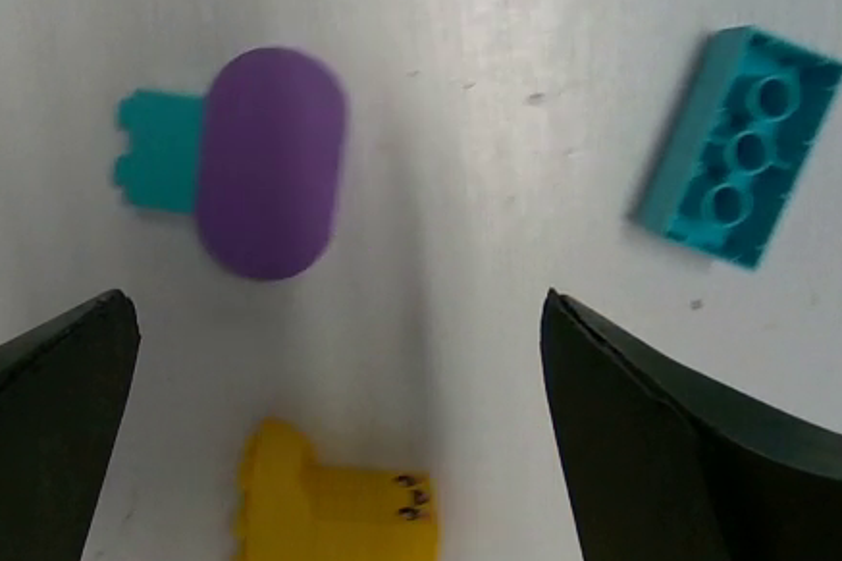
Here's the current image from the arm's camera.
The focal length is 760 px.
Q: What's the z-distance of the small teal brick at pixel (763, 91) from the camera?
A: Somewhere near 0.214 m.
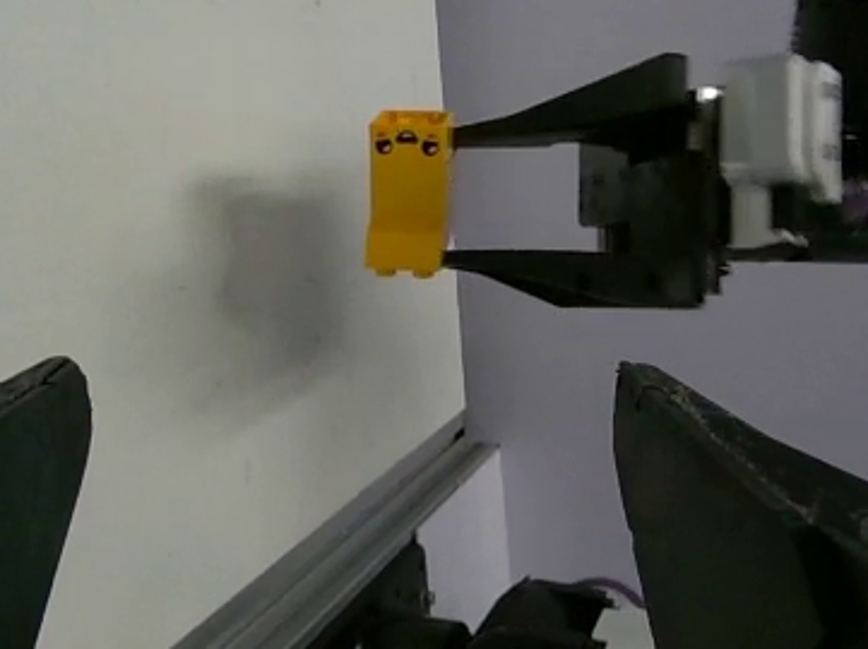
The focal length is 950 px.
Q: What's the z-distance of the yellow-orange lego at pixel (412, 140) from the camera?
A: Somewhere near 0.389 m.
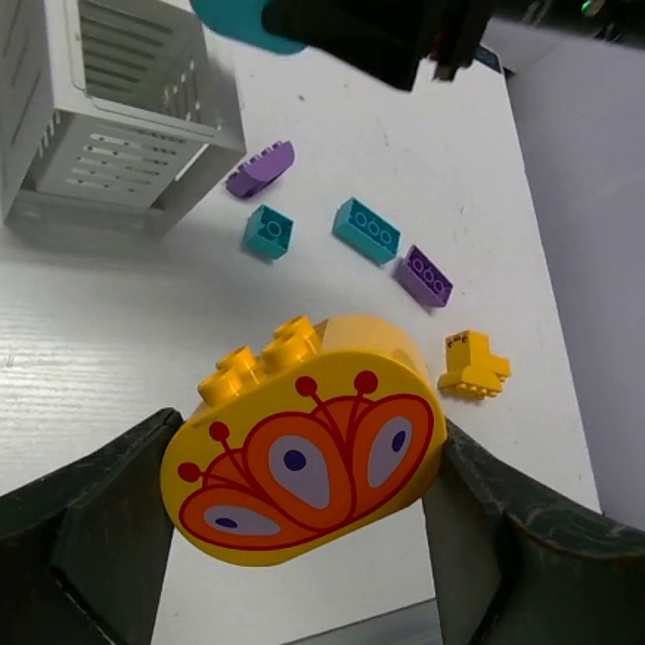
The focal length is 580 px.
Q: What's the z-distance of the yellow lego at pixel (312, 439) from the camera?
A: Somewhere near 0.119 m.
